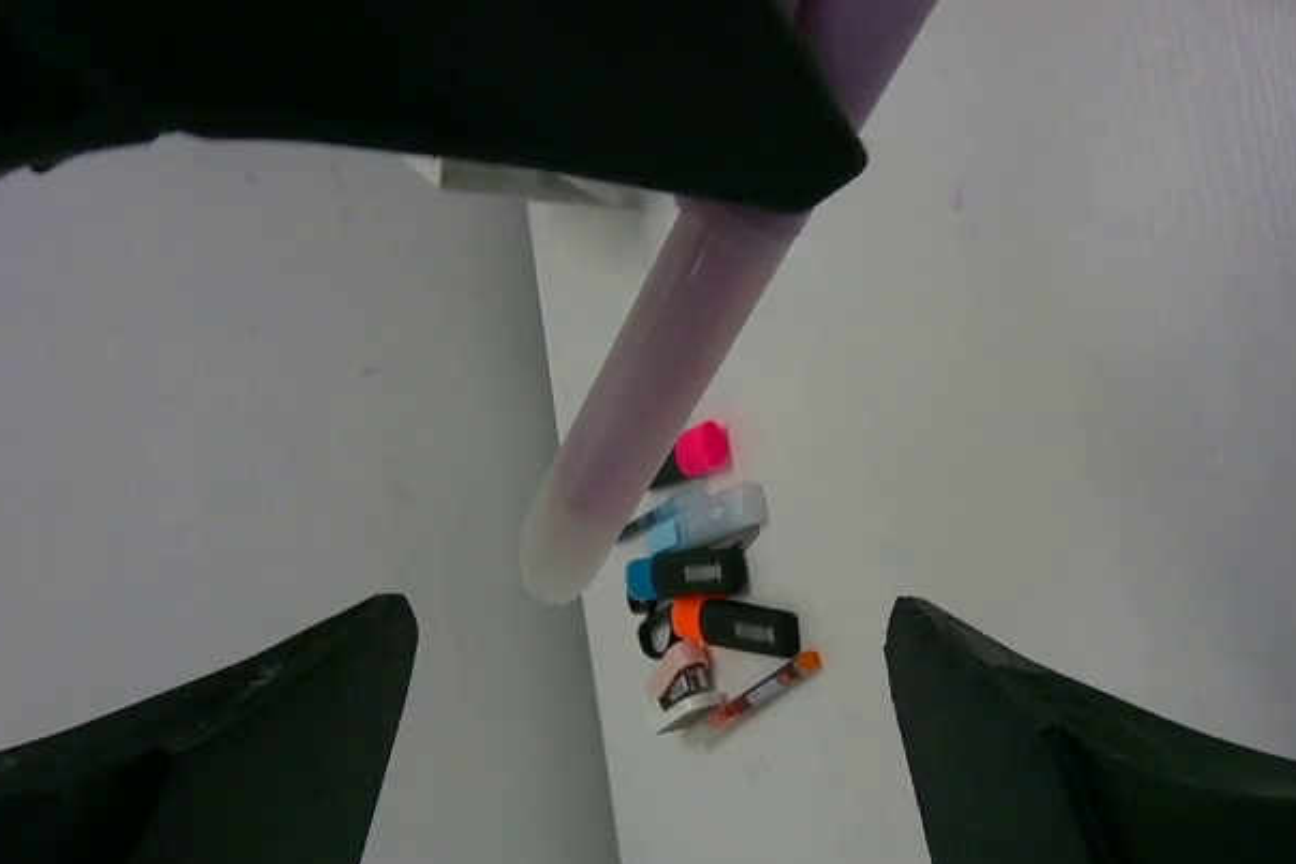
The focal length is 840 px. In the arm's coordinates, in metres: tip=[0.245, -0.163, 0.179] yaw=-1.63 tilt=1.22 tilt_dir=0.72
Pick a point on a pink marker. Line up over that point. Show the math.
Pink marker: at (724, 251)
Going straight down, the gripper lands at: (1233, 533)
Offset right in the picture ≈ 0.027 m, after correcting for the viewing angle (in raw pixels, the point is left of the landing spot)
Offset up in the picture ≈ 0.059 m
Picture right, in the arm's axes = (cos(yaw), sin(yaw)) = (cos(-1.63), sin(-1.63)) = (-0.059, -0.998)
Picture up, in the arm's axes = (-sin(yaw), cos(yaw)) = (0.998, -0.059)
Move = offset right × picture right + offset up × picture up = 0.027 × (-0.059, -0.998) + 0.059 × (0.998, -0.059) = (0.057, -0.030) m
New position = tip + move = (0.245, -0.163) + (0.057, -0.030) = (0.302, -0.193) m
Distance to move = √(0.057² + (-0.030)²) = 0.064 m
Already lined up (within 0.02 m)? 0.064 ≥ 0.02, so no
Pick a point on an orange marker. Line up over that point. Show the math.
Orange marker: at (805, 665)
Going straight down, the gripper lands at: (1233, 533)
Offset right in the picture ≈ -0.187 m
Offset up in the picture ≈ -0.092 m
Picture right, in the arm's axes = (cos(yaw), sin(yaw)) = (cos(-1.63), sin(-1.63)) = (-0.059, -0.998)
Picture up, in the arm's axes = (-sin(yaw), cos(yaw)) = (0.998, -0.059)
Move = offset right × picture right + offset up × picture up = -0.187 × (-0.059, -0.998) + (-0.092) × (0.998, -0.059) = (-0.081, 0.192) m
New position = tip + move = (0.245, -0.163) + (-0.081, 0.192) = (0.164, 0.029) m
Distance to move = √((-0.081)² + 0.192²) = 0.208 m
Already lined up (within 0.02 m)? 0.208 ≥ 0.02, so no
